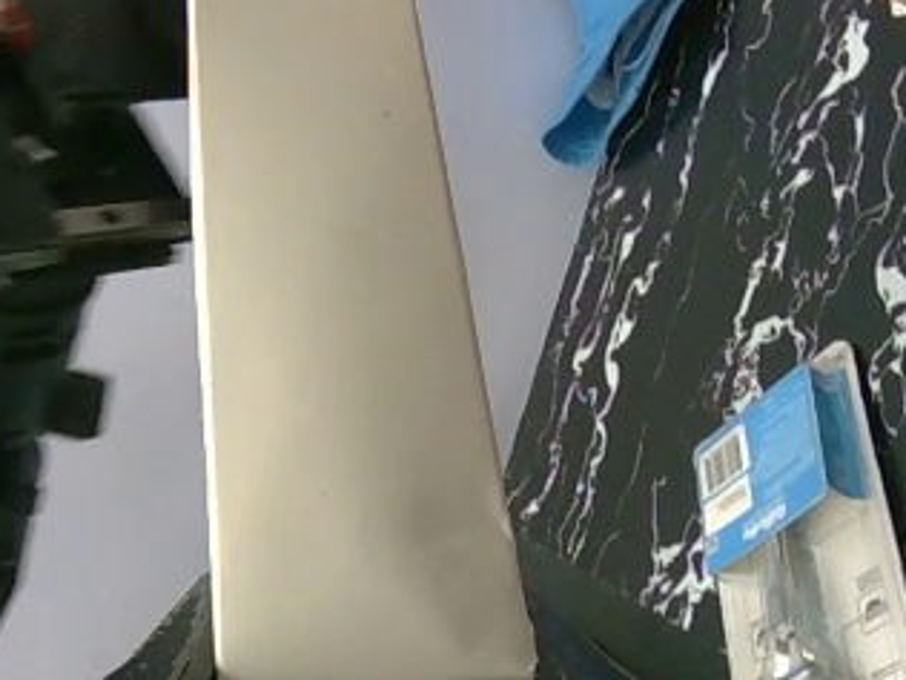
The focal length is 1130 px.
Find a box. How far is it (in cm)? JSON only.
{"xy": [368, 601], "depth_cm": 11.2}
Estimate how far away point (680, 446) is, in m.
0.593
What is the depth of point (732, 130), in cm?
62.4
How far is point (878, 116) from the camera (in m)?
0.511
